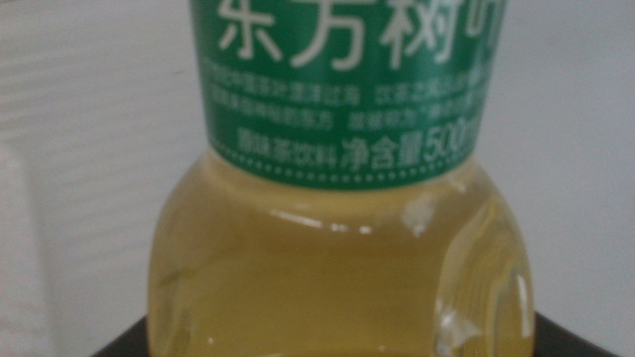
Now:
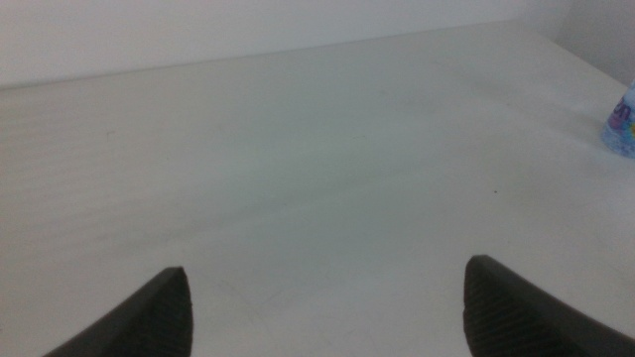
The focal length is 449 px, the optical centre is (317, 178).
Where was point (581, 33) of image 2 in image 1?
out of view
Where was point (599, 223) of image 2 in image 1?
out of view
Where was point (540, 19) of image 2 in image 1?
out of view
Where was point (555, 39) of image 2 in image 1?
out of view
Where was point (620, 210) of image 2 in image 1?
out of view
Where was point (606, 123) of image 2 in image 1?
out of view
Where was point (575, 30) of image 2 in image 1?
out of view
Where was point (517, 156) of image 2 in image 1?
out of view
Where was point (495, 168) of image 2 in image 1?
out of view
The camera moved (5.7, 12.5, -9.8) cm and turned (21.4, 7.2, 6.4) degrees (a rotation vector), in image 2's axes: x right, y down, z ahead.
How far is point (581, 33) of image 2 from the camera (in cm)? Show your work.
In image 1: out of view, so can't triangulate
Estimated depth ≈ 85.5 cm
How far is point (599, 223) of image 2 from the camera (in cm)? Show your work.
In image 1: out of view, so can't triangulate
Estimated depth ≈ 45.5 cm
